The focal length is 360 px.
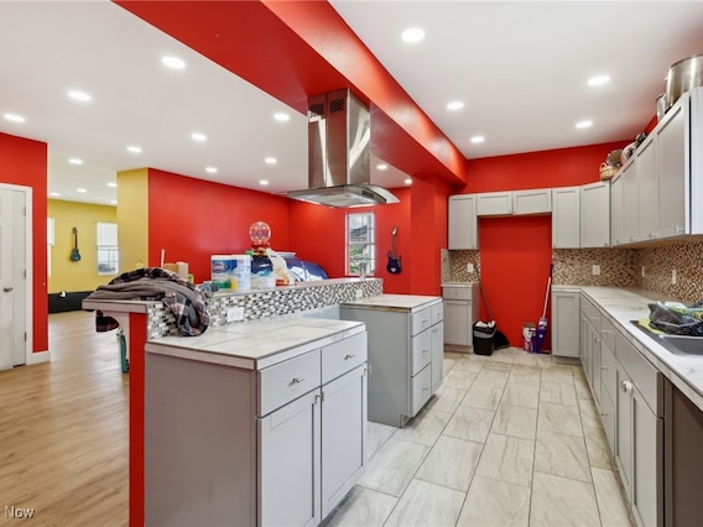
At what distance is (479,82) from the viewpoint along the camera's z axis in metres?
2.99

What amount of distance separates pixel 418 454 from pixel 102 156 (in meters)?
5.79

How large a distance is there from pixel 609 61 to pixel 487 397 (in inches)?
116

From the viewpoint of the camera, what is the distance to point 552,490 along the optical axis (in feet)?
6.54

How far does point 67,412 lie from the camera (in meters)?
3.16

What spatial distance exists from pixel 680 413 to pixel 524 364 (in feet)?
11.0

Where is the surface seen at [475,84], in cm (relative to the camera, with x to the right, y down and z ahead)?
(107, -153, 304)

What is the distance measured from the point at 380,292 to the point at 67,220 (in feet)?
31.9

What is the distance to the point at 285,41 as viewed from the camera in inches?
72.2

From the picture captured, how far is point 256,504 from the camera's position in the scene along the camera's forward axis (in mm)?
1365

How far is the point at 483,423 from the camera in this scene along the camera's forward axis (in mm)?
2812

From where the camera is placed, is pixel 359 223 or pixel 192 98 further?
pixel 359 223

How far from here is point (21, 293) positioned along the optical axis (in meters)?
4.60

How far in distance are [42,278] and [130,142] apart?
2104mm

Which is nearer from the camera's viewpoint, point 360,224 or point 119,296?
point 119,296

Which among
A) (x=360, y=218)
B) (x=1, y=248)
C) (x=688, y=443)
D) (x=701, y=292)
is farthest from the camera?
(x=360, y=218)

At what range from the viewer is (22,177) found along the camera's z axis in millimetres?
4625

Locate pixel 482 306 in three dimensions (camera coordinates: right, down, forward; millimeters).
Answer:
(1984, 649, 5375)

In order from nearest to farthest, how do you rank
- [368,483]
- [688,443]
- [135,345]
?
[688,443] < [135,345] < [368,483]

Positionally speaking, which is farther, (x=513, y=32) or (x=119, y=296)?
(x=513, y=32)

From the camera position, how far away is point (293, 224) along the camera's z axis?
8.82 meters

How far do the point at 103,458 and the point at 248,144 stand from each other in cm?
371

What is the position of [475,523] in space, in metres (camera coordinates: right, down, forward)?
(0.62, 1.30, 1.76)
